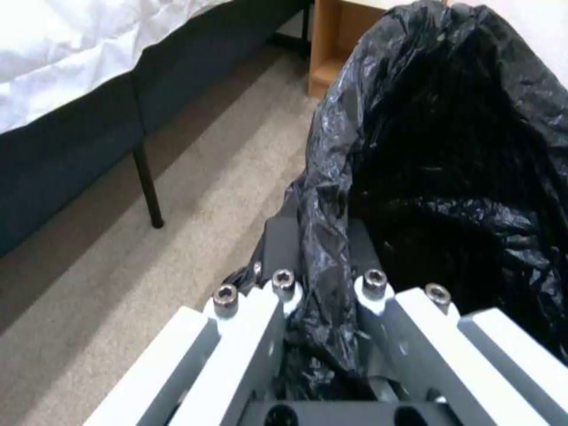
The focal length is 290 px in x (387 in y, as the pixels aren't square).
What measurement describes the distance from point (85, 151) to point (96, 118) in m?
0.04

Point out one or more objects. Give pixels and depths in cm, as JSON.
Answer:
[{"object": "trash bin", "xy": [450, 178], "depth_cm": 18.4}]

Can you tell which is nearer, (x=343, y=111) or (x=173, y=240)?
(x=343, y=111)

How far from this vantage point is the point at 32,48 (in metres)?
0.32

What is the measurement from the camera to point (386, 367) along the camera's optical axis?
0.09 metres

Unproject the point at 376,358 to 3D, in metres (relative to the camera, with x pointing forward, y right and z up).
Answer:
(0.092, 0.030, -0.035)

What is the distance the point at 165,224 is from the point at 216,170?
0.20 metres

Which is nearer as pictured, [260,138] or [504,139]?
[504,139]

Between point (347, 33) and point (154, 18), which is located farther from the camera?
point (347, 33)

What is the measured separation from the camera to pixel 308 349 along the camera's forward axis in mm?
91

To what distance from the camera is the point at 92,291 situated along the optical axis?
1.953ft

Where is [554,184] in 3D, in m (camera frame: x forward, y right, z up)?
(0.154, 0.146, 0.011)

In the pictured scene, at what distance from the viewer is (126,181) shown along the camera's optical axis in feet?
2.62

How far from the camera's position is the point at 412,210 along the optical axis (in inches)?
7.66

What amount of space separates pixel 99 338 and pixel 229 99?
759 mm

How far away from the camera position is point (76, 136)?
0.44m

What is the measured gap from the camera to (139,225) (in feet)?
2.32

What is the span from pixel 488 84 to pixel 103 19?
0.45 m
